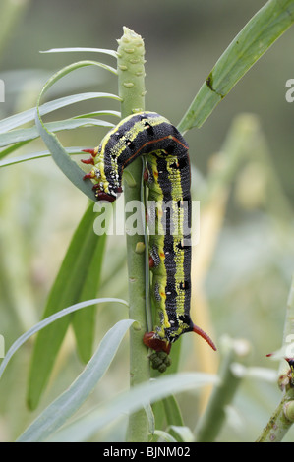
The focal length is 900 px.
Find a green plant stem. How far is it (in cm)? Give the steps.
Location: (132, 193)
Opposite edges: (126, 28), (141, 440)
Span in pixels = √((141 − 126)² + (440 − 28)²) = 412 px
Real span ≈ 9.8 cm
Distance from the camera = focal length × real span ÷ span in pixels = 900 × 9.8 ÷ 412 = 21.4 cm
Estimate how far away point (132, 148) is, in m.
0.23
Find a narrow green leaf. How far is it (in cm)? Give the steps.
Location: (65, 298)
Opposite edges: (29, 406), (90, 205)
Span in pixels = √((90 − 29)² + (406 − 205)²) = 210 px
Real span ≈ 5.5 cm
Distance from the camera = focal length × real span ÷ span in pixels = 900 × 5.5 ÷ 210 = 23.6 cm
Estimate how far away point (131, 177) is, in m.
0.21
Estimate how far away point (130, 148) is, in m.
0.23
